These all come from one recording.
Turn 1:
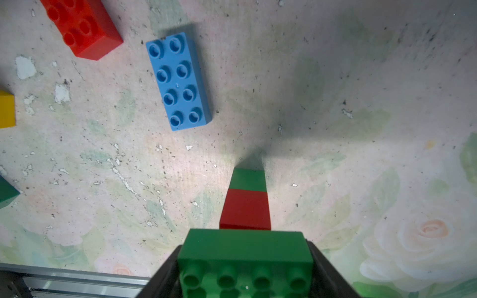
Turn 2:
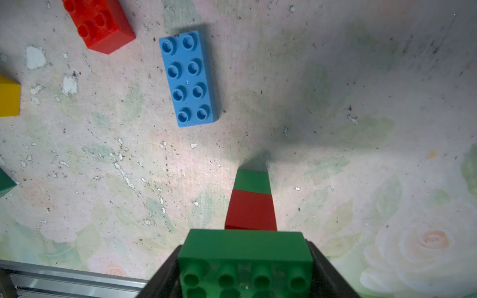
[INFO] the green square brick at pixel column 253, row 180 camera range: 0.15 meters
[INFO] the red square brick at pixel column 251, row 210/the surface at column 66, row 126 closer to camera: the red square brick at pixel column 251, row 210
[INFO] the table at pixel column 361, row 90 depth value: 0.14 meters
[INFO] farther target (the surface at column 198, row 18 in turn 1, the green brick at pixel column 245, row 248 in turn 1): the surface at column 198, row 18 in turn 1
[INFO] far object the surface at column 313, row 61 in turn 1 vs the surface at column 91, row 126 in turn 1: the surface at column 91, row 126 in turn 1
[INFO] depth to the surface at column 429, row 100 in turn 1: 0.14 meters
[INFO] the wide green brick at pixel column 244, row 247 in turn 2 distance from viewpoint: 0.08 meters
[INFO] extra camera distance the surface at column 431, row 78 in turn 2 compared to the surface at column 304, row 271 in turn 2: 0.07 meters
